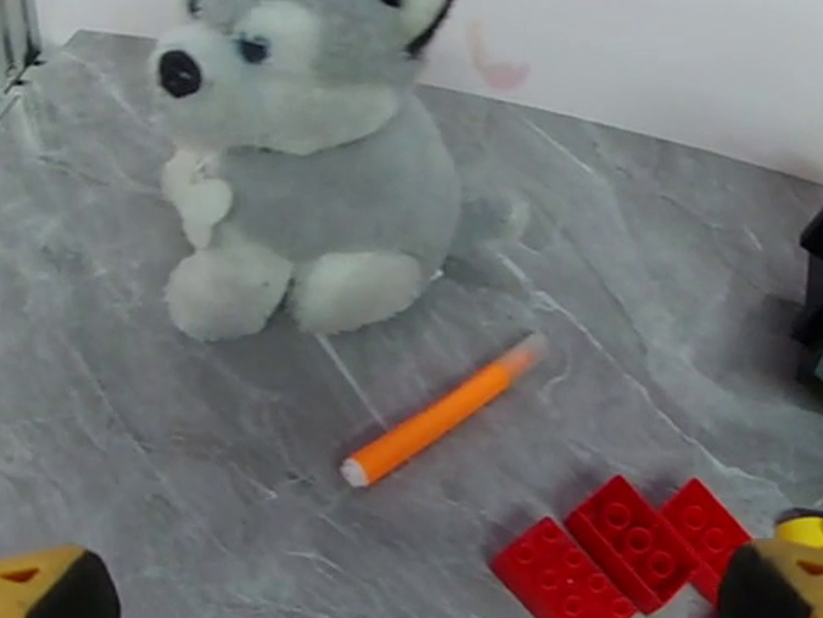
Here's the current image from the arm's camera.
[request] left or right: which way does the pen at pixel (x=442, y=416) go to reach the plush at pixel (x=306, y=134)?
[reply] left
[request] The plush at pixel (x=306, y=134) remains still. In the picture, must the pen at pixel (x=442, y=416) travel down or up to get to it?
[reply] up
